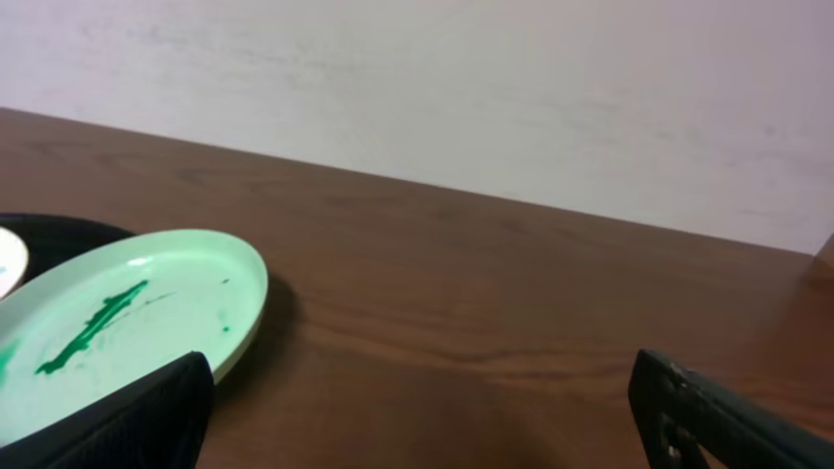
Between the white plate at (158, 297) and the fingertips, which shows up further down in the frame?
The fingertips are further down in the frame.
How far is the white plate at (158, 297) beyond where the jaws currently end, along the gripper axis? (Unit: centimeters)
Something like 18.5 centimeters.
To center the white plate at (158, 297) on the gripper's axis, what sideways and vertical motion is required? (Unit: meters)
You'd move 0.187 meters to the left and 0.099 meters down.
